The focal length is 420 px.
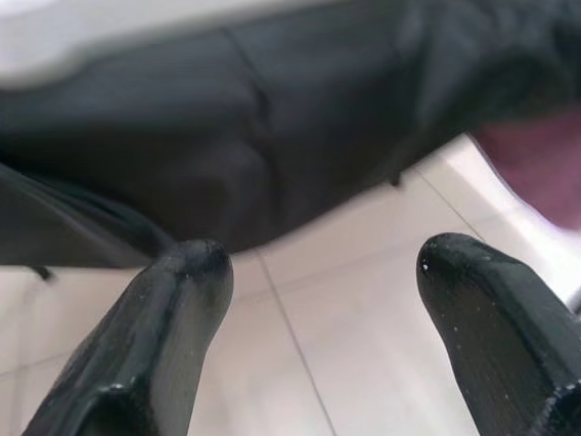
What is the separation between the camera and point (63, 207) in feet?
0.598

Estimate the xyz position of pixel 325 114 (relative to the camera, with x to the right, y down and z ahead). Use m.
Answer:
(0.018, -0.054, 0.215)

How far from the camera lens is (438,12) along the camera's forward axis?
24.8cm

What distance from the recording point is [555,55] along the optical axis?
0.254 meters

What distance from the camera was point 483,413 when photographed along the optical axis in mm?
73

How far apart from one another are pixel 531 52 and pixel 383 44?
0.094 meters

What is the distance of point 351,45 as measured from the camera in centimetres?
23.2

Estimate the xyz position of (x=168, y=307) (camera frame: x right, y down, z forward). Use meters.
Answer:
(-0.020, 0.015, 0.067)

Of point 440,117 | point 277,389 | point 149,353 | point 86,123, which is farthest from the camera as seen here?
point 277,389

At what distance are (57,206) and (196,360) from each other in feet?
0.447

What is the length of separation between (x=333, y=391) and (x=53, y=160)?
76.2 cm

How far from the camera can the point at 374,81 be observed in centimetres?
22.3

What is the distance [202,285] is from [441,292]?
52 millimetres

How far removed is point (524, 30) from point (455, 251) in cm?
23.2

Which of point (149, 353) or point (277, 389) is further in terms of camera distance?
point (277, 389)

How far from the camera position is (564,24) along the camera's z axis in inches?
10.16

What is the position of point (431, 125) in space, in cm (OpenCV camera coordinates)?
(8.1, -5.3, 23.9)

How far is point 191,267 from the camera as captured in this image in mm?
81

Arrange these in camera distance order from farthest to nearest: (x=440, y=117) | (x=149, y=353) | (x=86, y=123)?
(x=440, y=117) → (x=86, y=123) → (x=149, y=353)

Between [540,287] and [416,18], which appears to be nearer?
[540,287]

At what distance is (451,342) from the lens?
0.286 ft

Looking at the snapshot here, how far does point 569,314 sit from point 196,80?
18.3 cm

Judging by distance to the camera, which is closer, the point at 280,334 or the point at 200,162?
the point at 200,162
